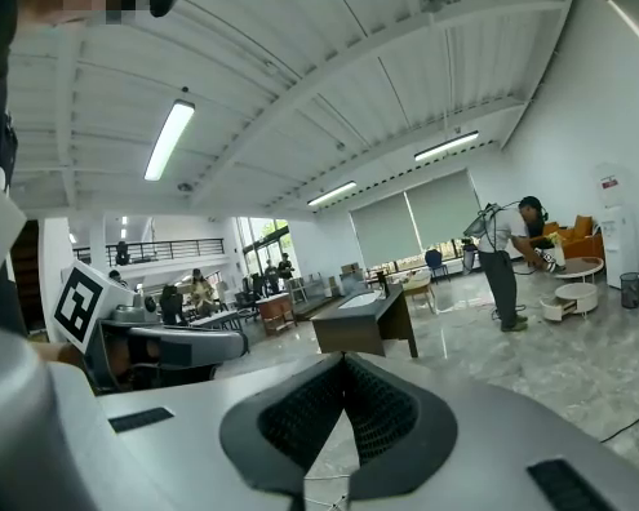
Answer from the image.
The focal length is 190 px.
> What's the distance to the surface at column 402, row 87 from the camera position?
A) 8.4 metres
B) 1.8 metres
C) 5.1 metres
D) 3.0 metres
B)
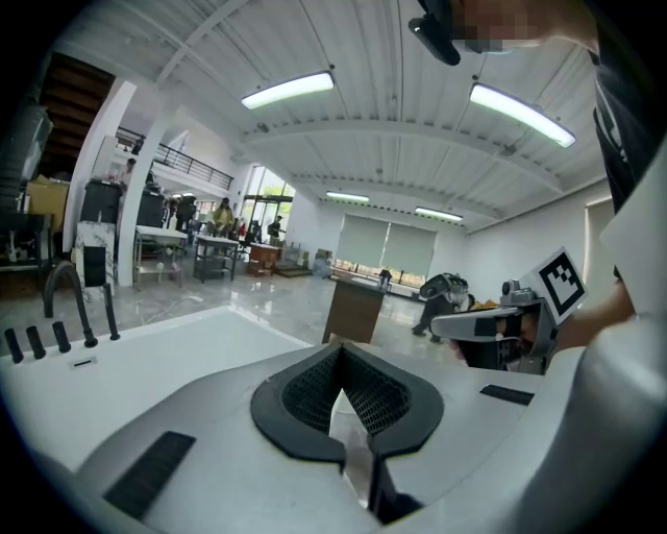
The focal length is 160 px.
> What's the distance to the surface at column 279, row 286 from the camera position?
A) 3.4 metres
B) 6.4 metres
A)
